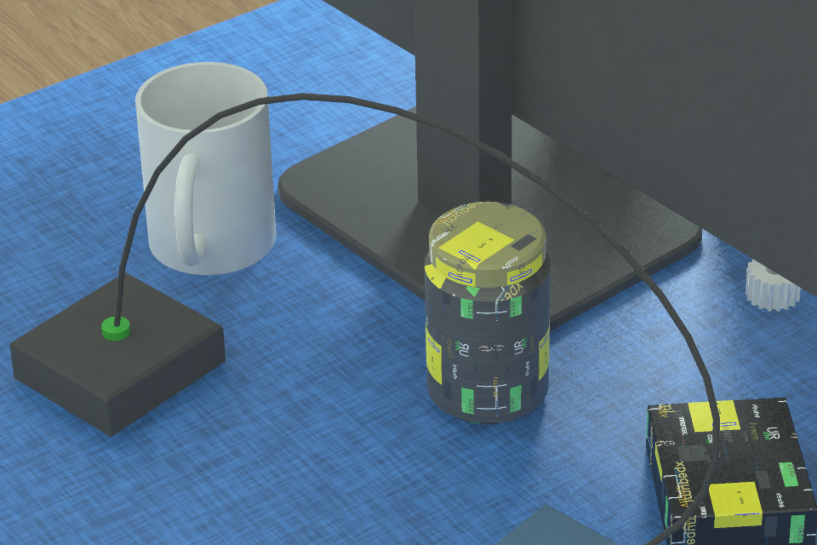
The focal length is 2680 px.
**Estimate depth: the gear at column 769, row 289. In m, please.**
around 1.51 m

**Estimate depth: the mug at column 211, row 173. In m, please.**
around 1.51 m

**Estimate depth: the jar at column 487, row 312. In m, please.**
around 1.39 m

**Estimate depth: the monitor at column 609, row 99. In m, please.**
around 1.45 m

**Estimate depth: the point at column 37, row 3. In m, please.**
around 3.39 m

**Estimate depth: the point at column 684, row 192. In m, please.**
around 1.44 m

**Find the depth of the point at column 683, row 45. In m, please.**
around 1.39 m

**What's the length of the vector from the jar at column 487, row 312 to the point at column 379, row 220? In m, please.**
around 0.21 m

